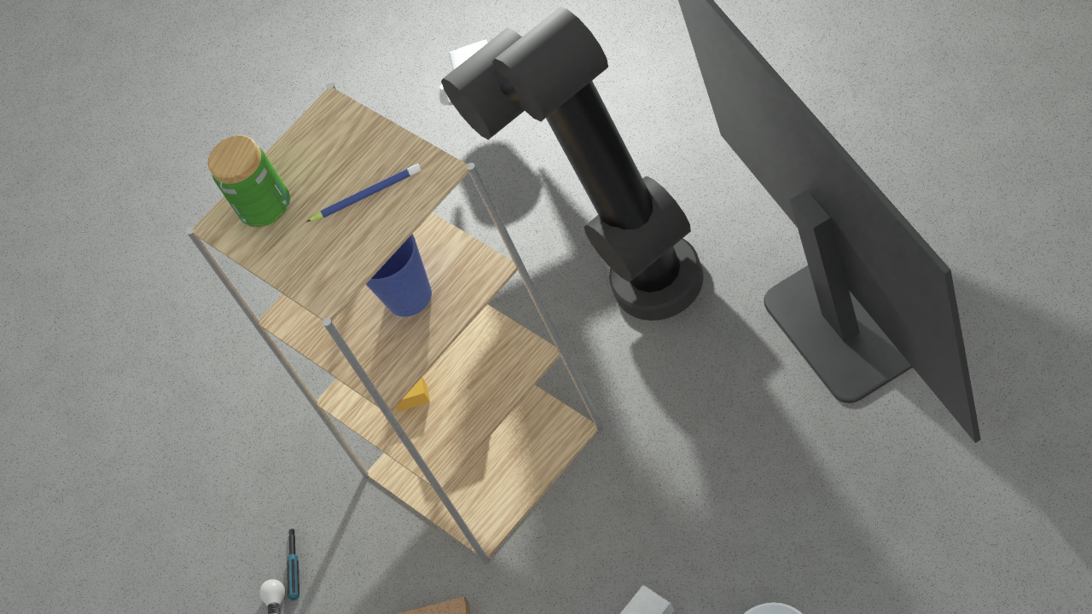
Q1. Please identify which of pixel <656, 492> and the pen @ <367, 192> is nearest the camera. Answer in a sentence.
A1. Looking at pixel <656, 492> and the pen @ <367, 192>, the camera sits closer to the pen @ <367, 192>.

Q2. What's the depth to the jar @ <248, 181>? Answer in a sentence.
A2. The estimated depth of the jar @ <248, 181> from the camera is 2.15 m.

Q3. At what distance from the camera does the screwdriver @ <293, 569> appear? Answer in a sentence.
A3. From the viewpoint of this photo, the screwdriver @ <293, 569> is 2.66 m away.

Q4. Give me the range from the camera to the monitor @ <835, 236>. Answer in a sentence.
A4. The camera depth at the monitor @ <835, 236> is 2.45 m.

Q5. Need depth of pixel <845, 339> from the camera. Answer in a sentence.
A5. Seen from the camera, pixel <845, 339> lies at a depth of 2.63 m.

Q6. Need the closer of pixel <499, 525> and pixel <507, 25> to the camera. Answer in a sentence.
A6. Weighing pixel <499, 525> against pixel <507, 25> for camera distance, the nearer is pixel <499, 525>.

